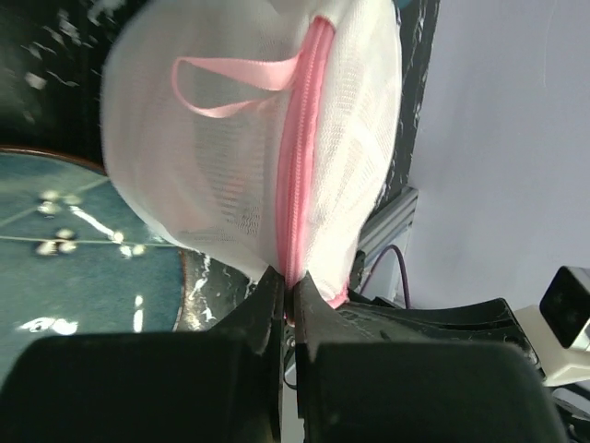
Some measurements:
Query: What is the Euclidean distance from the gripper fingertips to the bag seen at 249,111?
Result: 65 millimeters
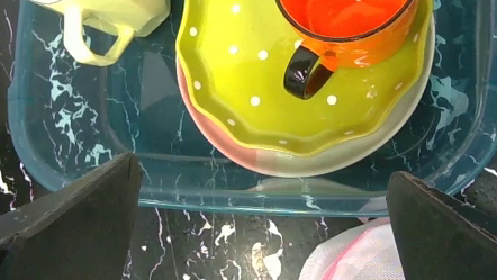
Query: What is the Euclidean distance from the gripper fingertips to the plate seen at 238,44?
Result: 228 millimeters
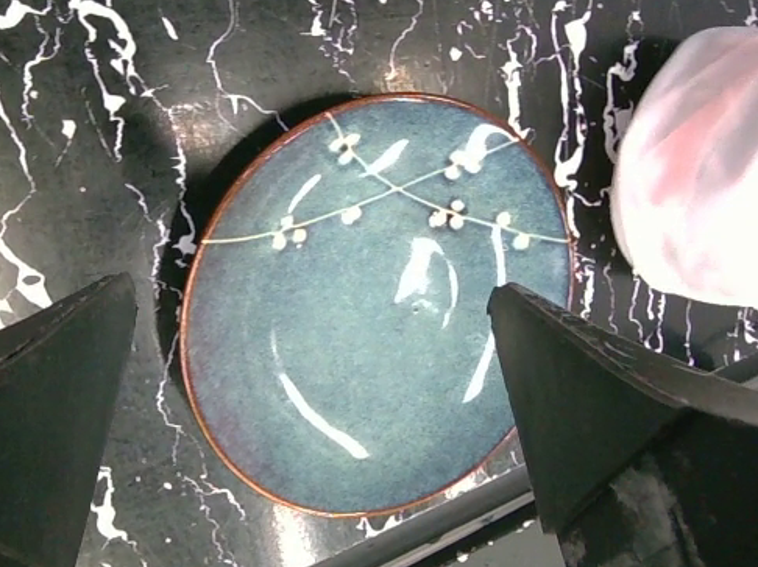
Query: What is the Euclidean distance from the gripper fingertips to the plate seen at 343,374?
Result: 171 millimeters
